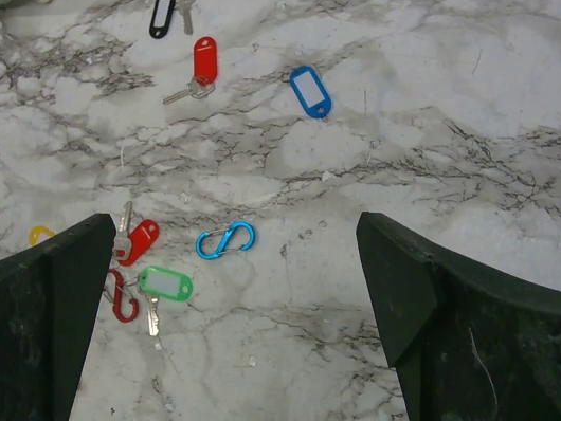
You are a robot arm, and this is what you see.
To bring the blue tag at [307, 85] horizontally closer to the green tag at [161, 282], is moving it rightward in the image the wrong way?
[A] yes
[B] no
[A]
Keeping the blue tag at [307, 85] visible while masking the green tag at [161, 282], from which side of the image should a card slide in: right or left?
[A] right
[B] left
[B]
